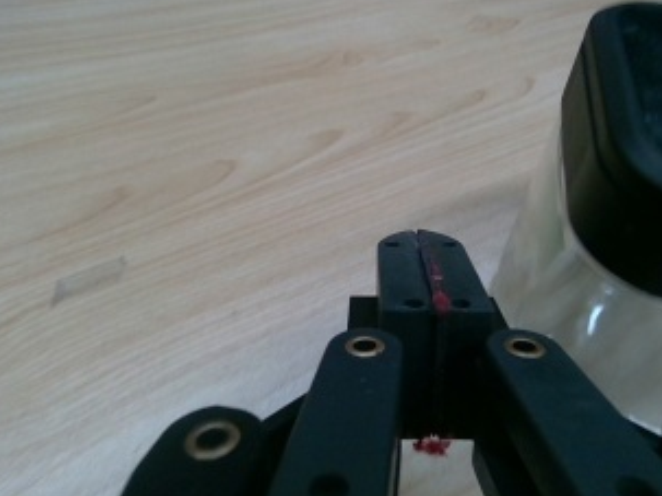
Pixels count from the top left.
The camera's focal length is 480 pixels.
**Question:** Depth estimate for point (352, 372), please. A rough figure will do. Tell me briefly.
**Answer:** The camera is separated from point (352, 372) by 7 cm.

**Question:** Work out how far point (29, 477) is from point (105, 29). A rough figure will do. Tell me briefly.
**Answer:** Between point (29, 477) and point (105, 29), the distance is 24 cm.

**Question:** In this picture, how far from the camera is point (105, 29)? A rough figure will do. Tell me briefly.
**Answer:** The distance from the camera to point (105, 29) is 28 cm.

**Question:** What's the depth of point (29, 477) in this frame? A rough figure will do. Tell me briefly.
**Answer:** Point (29, 477) is at a depth of 12 cm.

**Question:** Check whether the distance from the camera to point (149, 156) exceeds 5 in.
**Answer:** yes

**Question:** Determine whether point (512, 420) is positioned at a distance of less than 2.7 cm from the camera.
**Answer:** no

